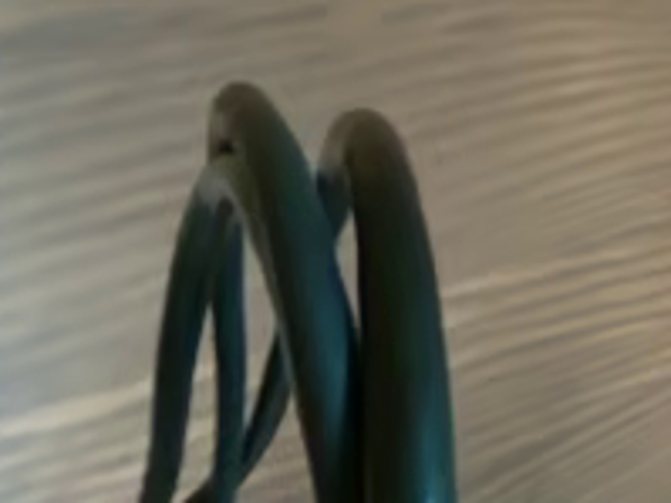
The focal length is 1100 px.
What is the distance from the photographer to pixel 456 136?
0.465 metres

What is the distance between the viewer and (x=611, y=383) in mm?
489

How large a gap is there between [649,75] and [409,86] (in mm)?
167

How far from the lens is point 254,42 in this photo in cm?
41.4

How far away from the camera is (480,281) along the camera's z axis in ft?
1.489

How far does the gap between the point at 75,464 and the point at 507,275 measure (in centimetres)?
20.6

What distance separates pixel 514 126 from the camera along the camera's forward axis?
1.601 feet

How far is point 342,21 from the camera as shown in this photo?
44.1 centimetres

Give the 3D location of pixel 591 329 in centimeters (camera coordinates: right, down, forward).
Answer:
(11.7, 3.5, 49.0)

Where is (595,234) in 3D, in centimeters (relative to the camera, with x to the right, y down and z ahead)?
(12.1, -0.8, 50.4)

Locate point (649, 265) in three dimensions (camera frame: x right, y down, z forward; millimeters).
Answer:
(153, 7, 523)

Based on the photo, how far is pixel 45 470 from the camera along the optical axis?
33.1 centimetres

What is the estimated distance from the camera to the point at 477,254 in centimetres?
45.6

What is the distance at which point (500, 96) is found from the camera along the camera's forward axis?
19.15 inches
